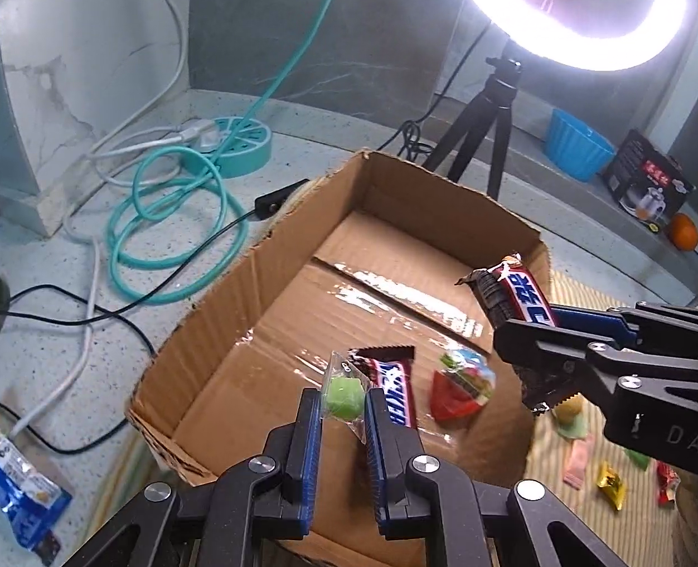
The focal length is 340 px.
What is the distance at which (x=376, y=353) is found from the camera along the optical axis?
7.96 inches

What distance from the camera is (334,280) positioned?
249mm

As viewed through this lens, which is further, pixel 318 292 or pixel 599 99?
pixel 599 99

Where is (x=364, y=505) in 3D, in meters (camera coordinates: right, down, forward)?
(0.009, 0.118, 0.156)

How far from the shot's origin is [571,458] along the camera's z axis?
0.638ft

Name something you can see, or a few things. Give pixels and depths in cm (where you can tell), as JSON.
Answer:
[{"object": "clear-wrapped green candy", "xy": [344, 405]}, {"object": "cardboard box", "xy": [294, 252], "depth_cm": 22.8}]

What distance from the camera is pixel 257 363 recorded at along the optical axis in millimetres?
197

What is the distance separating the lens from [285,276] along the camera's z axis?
22.9 centimetres

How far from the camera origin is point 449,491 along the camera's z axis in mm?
68

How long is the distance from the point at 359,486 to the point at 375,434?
9.3 centimetres

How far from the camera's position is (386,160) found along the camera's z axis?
267mm

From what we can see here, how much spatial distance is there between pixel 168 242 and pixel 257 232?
0.09 meters

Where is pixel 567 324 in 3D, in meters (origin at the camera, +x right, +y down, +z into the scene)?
(0.104, 0.017, 0.139)

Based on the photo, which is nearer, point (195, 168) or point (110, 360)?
point (110, 360)

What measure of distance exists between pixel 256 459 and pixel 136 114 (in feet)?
1.50

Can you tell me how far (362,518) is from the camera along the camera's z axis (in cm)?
15.1

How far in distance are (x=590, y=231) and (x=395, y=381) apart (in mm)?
430

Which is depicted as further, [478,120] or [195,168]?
[195,168]
